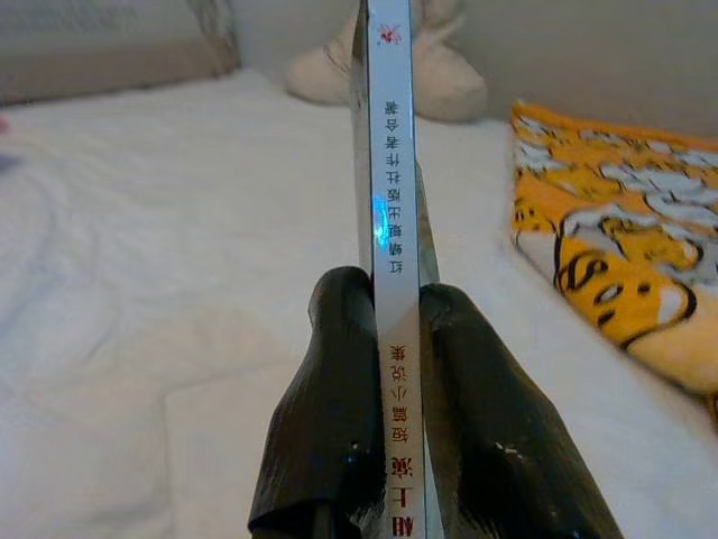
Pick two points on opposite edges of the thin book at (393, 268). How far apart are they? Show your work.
True size ≈ 1.0 cm
Edge pixels: (367, 270), (419, 268)
Apparent size = √((419 − 367)² + (270 − 268)²) = 52 px
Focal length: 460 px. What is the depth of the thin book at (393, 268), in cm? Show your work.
Distance from the camera = focal length × true size / apparent size = 460 × 1.0 / 52 = 8.8 cm
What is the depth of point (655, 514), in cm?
23.1
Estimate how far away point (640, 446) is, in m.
0.271
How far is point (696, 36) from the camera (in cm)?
91.3
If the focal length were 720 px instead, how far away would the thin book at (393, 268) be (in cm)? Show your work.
Distance from the camera = focal length × true size / apparent size = 720 × 1.0 / 52 = 13.8 cm
